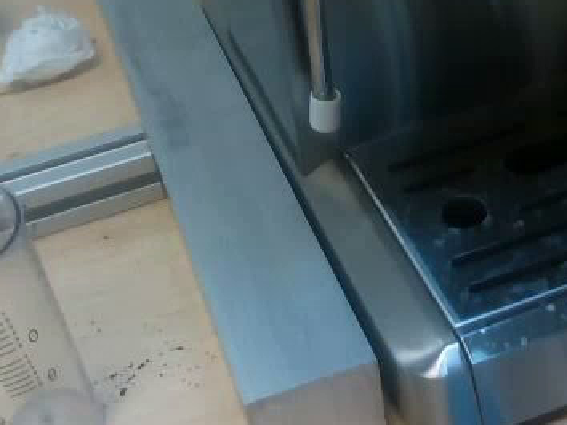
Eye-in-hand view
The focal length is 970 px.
Operator: how wide would u say the crumpled white wad is
Round it. Answer in a sentence.
Robot: For the crumpled white wad, the width is 5 cm.
Operator: What distance separates the aluminium rail located at (56, 182) from the crumpled white wad located at (45, 45)? Round it. Answer in a sentence.
Robot: The crumpled white wad lies at a distance from the aluminium rail of about 13 cm.
Operator: What's the depth to the aluminium rail? Round it. Answer in a sentence.
Robot: The range from the camera to the aluminium rail is 48 cm.
